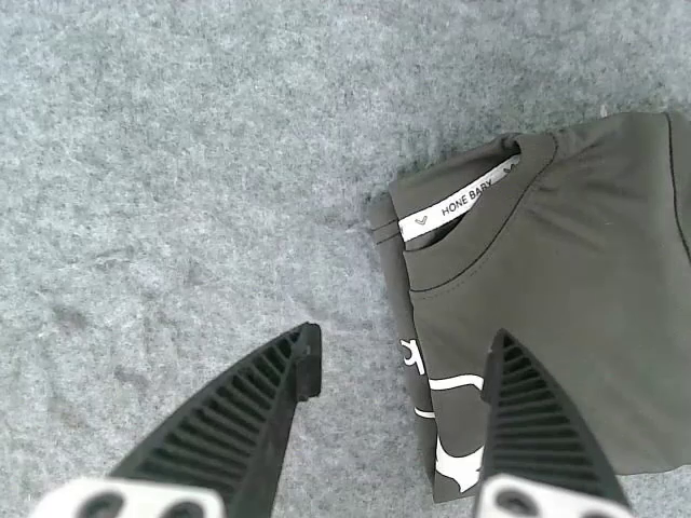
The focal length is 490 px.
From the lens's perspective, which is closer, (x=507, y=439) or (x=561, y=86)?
(x=507, y=439)

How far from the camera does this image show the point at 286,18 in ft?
0.717

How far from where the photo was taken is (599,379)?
0.733 feet

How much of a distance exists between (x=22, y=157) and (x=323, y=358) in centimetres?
17.2

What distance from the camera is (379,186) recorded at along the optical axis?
0.231m

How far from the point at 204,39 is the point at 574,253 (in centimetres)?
18.9

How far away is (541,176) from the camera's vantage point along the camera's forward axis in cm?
21.0

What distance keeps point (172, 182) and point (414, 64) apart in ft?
0.408

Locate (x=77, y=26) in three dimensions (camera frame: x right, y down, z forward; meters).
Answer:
(-0.118, -0.102, 0.219)

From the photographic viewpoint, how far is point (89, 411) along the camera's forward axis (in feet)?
0.830

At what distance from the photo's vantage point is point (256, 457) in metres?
0.088

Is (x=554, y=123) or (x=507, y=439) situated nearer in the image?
(x=507, y=439)

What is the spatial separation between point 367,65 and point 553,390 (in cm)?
16.8

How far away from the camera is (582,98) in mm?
224

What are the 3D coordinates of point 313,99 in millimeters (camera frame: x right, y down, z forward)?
(-12, -71, 225)

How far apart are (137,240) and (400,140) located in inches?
5.27

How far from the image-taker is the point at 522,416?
0.315 ft

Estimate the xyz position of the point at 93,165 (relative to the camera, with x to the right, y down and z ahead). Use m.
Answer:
(-0.116, -0.042, 0.231)

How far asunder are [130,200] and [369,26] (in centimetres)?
13.7

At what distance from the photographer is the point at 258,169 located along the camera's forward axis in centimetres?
23.0

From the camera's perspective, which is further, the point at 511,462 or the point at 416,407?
the point at 416,407
